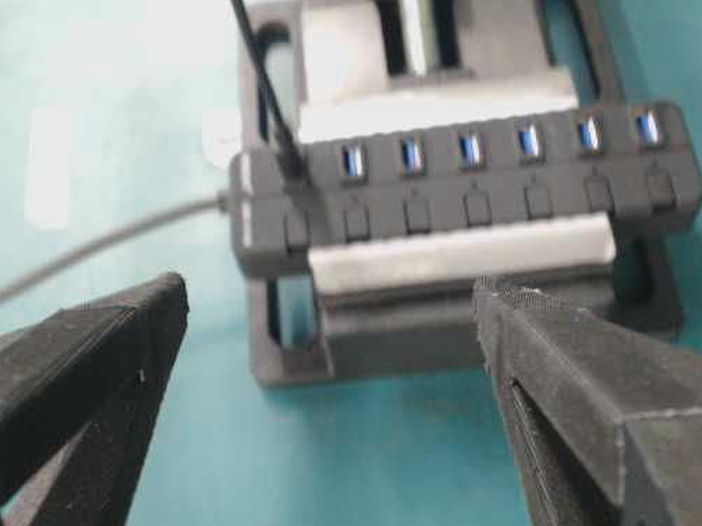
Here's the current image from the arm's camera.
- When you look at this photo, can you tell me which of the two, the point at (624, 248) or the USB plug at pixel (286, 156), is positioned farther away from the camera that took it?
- the point at (624, 248)
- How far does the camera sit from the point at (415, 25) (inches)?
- approximately 14.5 inches
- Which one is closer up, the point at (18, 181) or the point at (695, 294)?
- the point at (695, 294)
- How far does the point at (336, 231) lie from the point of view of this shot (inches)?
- approximately 12.3 inches
